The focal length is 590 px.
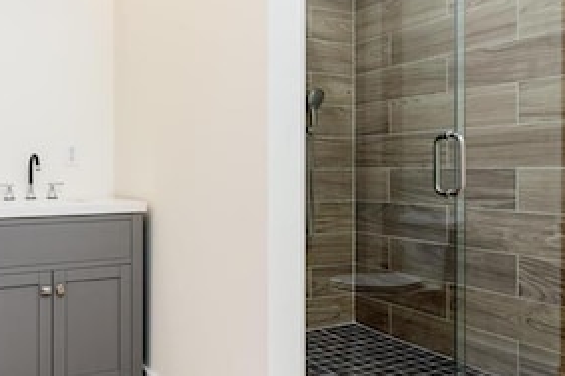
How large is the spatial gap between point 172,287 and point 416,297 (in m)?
1.33

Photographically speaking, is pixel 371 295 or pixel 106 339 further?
pixel 371 295

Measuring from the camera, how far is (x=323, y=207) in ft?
9.90

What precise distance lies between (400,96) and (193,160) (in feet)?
4.51

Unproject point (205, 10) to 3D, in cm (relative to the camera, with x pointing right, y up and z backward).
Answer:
(-26, 60, -195)

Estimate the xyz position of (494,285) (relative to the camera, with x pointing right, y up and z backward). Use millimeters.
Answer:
(936, -437, -2869)

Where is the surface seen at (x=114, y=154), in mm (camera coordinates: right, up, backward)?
(-832, 168, -2798)

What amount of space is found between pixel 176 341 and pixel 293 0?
131cm

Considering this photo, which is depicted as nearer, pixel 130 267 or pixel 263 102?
pixel 263 102

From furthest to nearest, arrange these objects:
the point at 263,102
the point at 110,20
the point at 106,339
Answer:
1. the point at 110,20
2. the point at 106,339
3. the point at 263,102

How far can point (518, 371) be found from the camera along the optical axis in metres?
2.70

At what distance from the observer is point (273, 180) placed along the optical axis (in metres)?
1.66

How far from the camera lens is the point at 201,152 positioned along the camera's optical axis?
6.57 feet

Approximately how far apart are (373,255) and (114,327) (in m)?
1.40

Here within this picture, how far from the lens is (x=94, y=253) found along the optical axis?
7.47 feet

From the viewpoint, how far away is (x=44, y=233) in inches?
85.0

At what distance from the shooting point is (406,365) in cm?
285

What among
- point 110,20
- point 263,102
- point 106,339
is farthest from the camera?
point 110,20

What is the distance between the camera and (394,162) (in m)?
3.08

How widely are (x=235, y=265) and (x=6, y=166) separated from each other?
1355mm

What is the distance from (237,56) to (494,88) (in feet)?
4.83

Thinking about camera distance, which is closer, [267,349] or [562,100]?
[267,349]

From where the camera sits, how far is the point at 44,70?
102 inches
